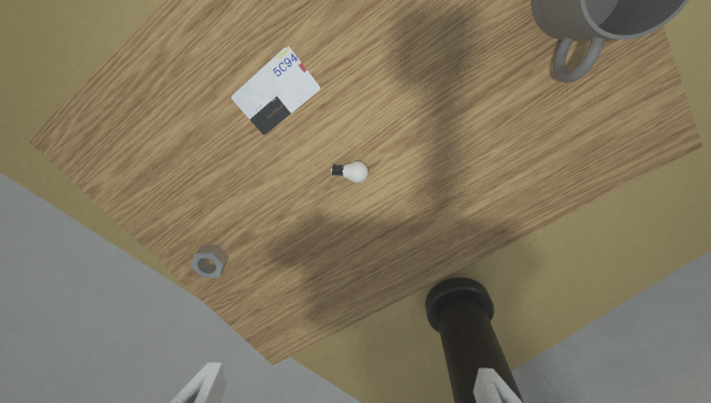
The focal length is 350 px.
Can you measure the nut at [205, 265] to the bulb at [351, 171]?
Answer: Roughly 24.6cm.
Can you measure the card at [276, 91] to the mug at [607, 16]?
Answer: Roughly 33.3cm.
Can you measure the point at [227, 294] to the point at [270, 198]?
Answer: Roughly 17.1cm.
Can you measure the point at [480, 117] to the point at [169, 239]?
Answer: Roughly 41.9cm.
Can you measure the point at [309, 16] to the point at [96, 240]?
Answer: Roughly 161.2cm.
